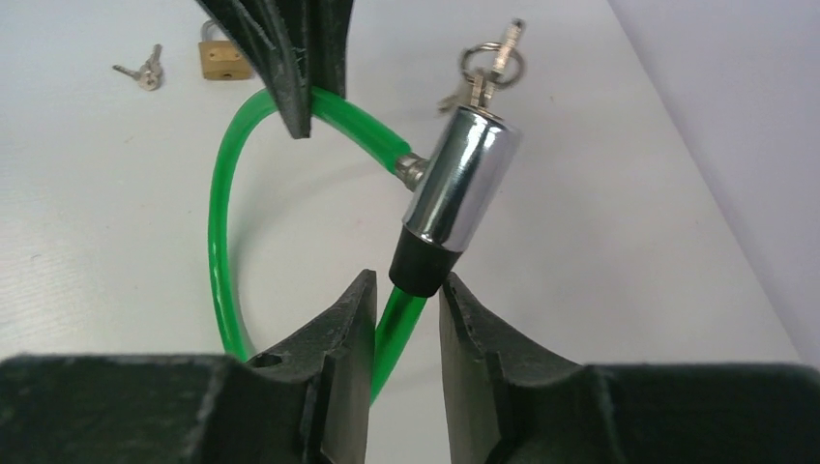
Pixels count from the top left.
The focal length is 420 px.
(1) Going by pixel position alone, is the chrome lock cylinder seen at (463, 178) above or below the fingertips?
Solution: above
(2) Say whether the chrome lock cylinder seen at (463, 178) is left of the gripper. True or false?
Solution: false
